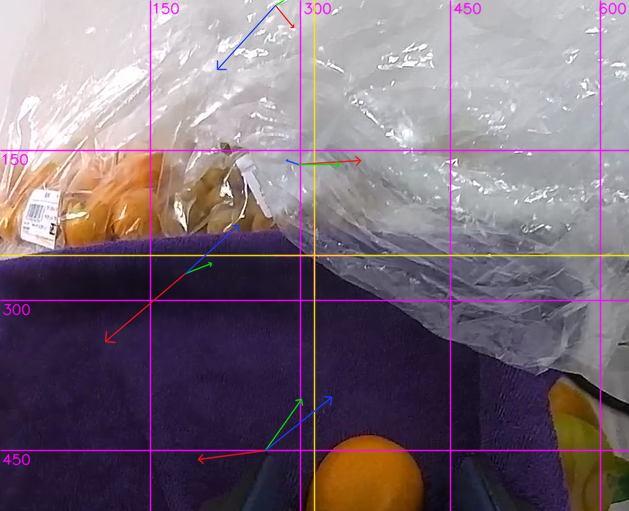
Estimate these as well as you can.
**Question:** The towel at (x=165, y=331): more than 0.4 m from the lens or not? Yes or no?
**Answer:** No

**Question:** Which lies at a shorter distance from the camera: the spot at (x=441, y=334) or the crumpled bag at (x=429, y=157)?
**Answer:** The spot at (x=441, y=334)

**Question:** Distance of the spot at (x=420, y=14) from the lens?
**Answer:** 0.153 m

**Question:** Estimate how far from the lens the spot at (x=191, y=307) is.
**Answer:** 0.179 m

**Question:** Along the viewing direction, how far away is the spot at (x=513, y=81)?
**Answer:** 0.141 m

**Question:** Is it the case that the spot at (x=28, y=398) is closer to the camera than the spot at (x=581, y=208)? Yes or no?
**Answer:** No

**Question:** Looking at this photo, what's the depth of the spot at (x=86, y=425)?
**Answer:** 0.150 m

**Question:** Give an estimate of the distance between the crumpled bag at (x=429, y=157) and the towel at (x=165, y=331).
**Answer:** 0.134 m

